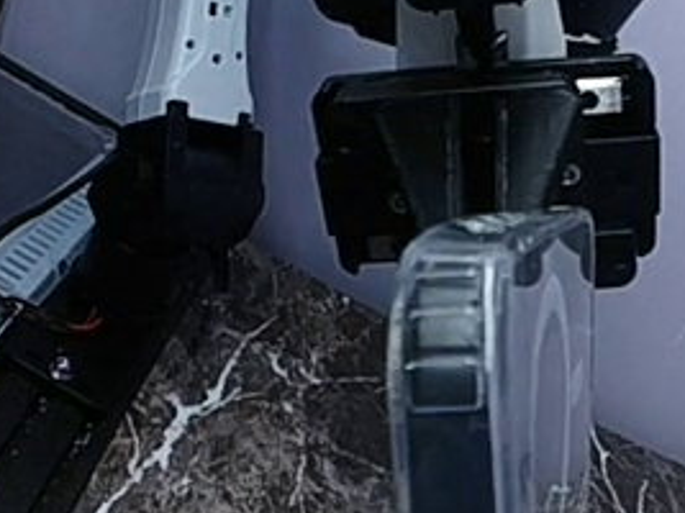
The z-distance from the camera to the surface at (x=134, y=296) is 54.2 cm.
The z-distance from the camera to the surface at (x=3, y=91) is 69.6 cm.
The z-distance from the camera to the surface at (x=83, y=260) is 55.3 cm.
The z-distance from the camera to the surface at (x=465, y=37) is 24.3 cm.
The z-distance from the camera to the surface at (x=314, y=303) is 69.3 cm.
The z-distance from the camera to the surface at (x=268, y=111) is 69.3 cm.
